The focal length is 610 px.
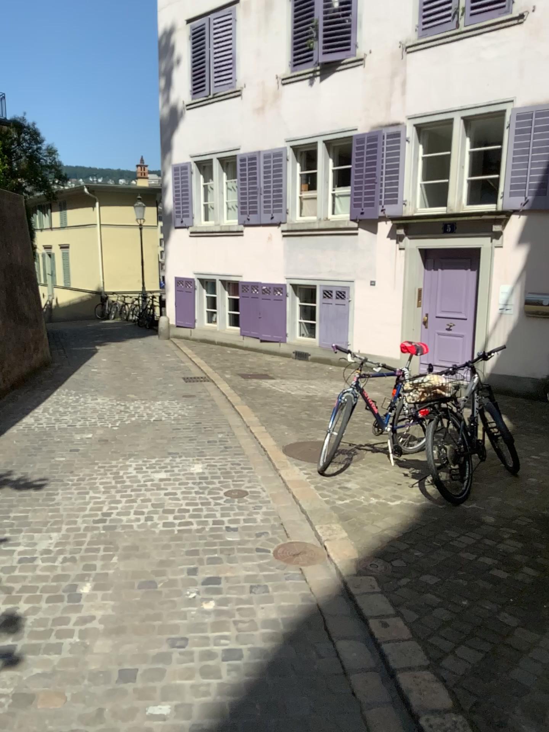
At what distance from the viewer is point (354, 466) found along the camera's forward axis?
4.96m

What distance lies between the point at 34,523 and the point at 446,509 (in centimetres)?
266

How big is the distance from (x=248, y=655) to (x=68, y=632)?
782 millimetres

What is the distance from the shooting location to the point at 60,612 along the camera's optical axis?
8.97ft

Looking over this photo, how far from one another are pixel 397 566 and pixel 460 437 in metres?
1.54

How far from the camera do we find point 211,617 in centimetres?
273

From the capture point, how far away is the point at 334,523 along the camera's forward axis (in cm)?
380

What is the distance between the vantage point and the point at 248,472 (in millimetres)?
4789

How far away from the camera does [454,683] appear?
2.28 meters

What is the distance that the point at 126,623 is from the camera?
2658mm

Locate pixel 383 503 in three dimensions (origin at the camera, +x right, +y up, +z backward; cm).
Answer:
(74, -95, -414)

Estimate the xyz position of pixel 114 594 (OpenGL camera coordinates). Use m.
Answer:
(-0.77, -1.10, -2.89)

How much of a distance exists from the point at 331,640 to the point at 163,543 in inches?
50.0

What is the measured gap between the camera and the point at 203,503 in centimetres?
412

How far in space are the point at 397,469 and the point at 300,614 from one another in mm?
2327

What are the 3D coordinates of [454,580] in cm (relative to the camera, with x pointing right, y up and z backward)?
(91, -110, -307)

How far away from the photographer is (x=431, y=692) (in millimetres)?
2225
